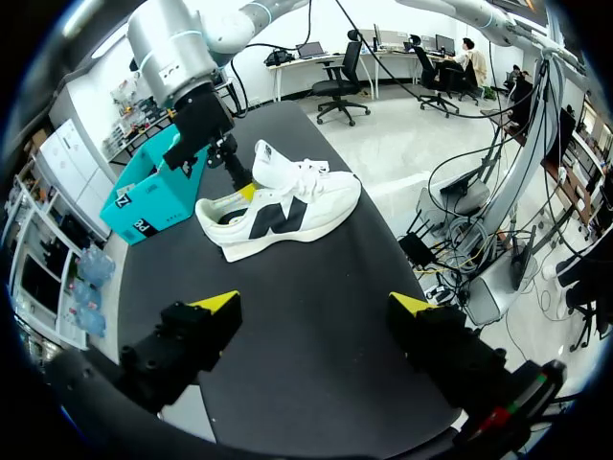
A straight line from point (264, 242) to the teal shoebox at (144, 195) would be 12.9 inches long.
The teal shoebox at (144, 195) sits 13.8 inches from the camera.
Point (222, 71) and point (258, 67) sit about 25.7 inches from each other.
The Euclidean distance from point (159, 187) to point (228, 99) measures 121.0 inches.
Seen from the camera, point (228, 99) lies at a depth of 100.5 inches.
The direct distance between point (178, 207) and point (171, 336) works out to 18.2 inches.
